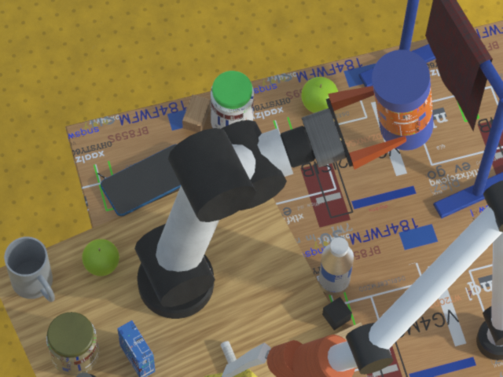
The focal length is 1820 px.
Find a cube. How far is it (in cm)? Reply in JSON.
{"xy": [336, 313], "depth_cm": 307.4}
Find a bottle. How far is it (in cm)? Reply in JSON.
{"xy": [335, 267], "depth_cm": 301.8}
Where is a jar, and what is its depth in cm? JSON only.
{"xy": [231, 99], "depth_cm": 313.1}
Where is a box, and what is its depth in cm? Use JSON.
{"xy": [136, 349], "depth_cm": 298.8}
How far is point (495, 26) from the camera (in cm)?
335.4
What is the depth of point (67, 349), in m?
2.972
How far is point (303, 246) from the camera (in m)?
3.165
